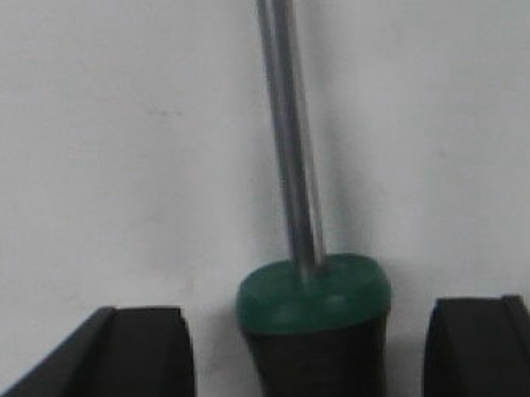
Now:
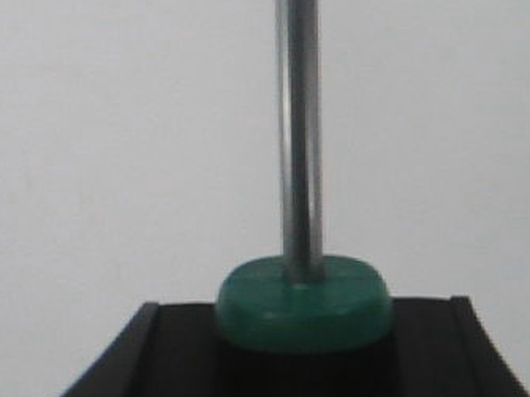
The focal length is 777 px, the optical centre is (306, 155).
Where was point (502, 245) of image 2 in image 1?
out of view
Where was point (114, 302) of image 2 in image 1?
[405, 94]
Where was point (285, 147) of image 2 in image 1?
moved
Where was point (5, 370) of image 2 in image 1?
[250, 215]
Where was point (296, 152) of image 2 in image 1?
moved
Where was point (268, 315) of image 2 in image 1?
moved
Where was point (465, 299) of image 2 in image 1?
on the gripper
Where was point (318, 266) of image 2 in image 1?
on the gripper
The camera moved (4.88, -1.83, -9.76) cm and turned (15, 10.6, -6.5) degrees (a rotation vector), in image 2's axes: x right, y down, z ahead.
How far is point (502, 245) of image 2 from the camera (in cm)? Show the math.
In image 1: out of view, so can't triangulate
Estimated depth ≈ 25.3 cm
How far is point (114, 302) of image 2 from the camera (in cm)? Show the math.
In image 1: (405, 94)
Lens distortion: small
Corrected for the turn = (405, 94) rotated by (-15, -10.6, 6.5) degrees = (255, 303)
Parallax in x = 255 − 114 = 141 px
Pixels from centre = 255 − 306 = -51 px
Depth = (focal length × move right − pixels from centre × move ahead) / parallax = (777 × 4.88 − (-51) × (-9.76)) / 141 = (3791.76 − 497.76) / 141 = 3294 / 141 = 23.4 cm
